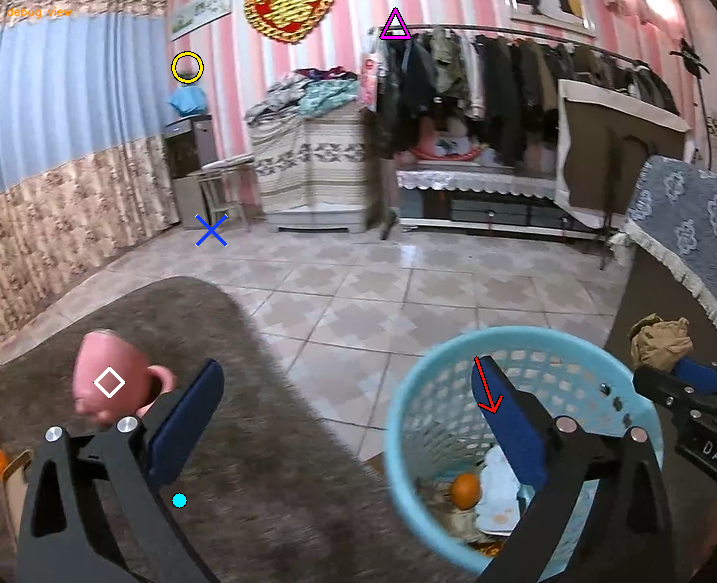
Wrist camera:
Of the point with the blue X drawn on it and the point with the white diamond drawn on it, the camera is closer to the point with the white diamond drawn on it.
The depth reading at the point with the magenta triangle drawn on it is 1.517 metres.
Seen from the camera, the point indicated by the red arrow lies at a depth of 0.089 metres.
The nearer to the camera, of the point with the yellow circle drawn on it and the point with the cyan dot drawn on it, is the point with the cyan dot drawn on it.
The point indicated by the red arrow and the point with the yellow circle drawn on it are 3.292 metres apart.
